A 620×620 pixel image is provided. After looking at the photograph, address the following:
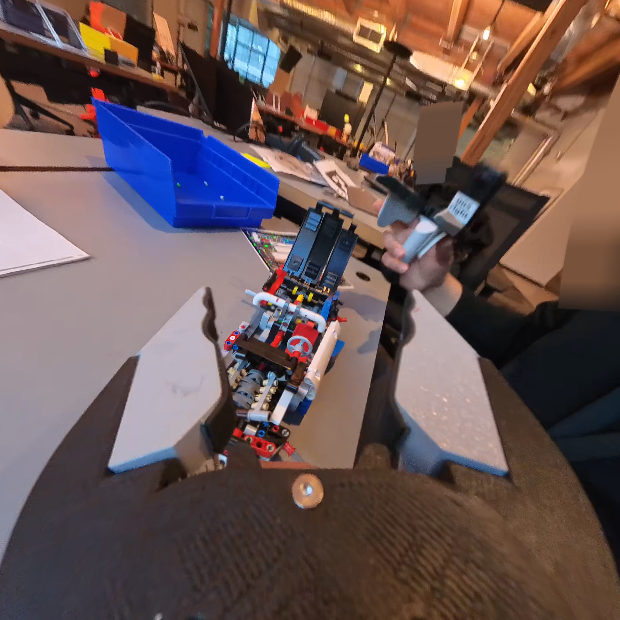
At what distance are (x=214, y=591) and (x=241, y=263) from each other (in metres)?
0.402

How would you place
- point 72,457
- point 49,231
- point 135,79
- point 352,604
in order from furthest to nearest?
point 135,79 → point 49,231 → point 72,457 → point 352,604

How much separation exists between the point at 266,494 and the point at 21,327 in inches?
10.91

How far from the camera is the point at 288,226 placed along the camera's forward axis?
2.038 ft

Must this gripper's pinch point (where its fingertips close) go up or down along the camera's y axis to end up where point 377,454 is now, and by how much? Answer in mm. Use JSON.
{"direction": "down", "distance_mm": 48}

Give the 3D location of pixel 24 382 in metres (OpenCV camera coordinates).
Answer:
(-0.199, 0.051, 0.182)

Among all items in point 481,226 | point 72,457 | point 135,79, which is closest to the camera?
point 72,457

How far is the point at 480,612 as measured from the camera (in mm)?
37

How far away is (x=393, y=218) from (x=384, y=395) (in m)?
0.246

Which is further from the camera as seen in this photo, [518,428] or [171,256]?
[171,256]

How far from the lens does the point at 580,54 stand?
3.769 meters

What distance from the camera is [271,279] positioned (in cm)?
32.0

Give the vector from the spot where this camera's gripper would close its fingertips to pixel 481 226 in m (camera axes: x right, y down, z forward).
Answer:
(0.268, -0.116, 0.253)

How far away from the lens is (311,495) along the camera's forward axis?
0.172 feet

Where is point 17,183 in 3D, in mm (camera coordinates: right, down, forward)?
(-400, -173, 356)

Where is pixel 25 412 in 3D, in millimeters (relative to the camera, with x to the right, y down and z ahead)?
(-185, 67, 169)

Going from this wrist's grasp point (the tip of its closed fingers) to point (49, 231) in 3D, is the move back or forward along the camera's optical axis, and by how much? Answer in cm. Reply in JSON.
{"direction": "forward", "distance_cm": 15.3}

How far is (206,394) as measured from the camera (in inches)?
2.89

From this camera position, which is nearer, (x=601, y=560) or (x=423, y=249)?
(x=601, y=560)

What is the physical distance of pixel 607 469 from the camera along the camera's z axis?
20.9 cm

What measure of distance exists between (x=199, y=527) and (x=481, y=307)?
478 millimetres

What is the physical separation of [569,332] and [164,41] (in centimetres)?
668.3

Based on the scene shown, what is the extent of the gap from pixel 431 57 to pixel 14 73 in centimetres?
616.5

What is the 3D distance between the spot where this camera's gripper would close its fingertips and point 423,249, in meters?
0.241

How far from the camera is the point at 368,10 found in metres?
4.933

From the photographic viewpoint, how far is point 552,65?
135.49 inches
